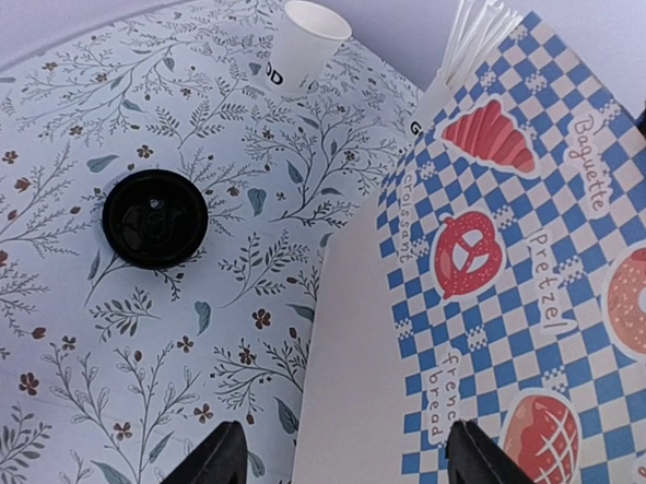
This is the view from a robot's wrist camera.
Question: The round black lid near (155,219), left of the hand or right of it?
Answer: Left.

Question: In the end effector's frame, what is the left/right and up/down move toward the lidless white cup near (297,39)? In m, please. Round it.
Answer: Left: 0.06 m and up: 0.14 m.

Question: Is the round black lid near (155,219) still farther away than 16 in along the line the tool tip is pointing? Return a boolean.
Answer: False

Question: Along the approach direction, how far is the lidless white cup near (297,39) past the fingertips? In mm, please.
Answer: 379 mm.

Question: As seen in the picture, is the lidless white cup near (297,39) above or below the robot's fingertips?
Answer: Above.

